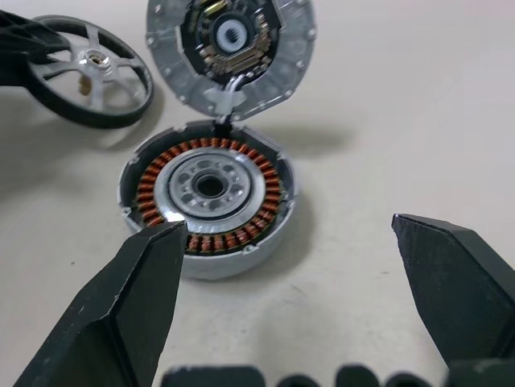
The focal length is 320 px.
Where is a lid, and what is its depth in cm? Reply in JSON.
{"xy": [231, 56], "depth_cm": 18.2}
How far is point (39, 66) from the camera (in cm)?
18.2
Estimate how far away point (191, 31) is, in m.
0.18
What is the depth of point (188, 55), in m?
0.18
